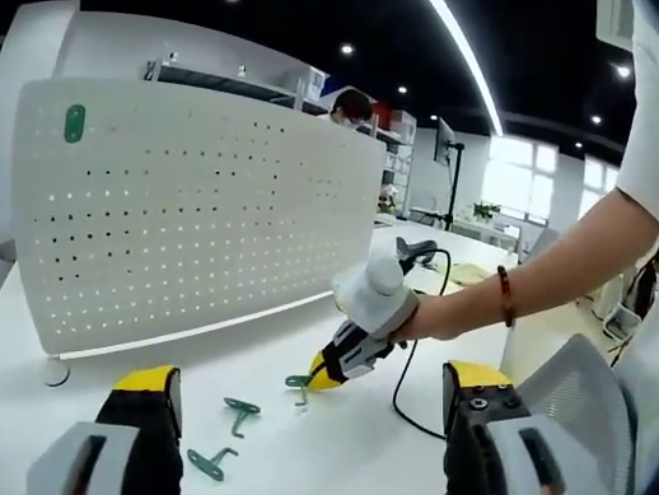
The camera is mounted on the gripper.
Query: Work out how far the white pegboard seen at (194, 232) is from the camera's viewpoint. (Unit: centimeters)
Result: 34.2 cm
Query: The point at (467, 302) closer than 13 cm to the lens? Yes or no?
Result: no
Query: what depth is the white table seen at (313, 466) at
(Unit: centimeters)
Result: 21.2 cm
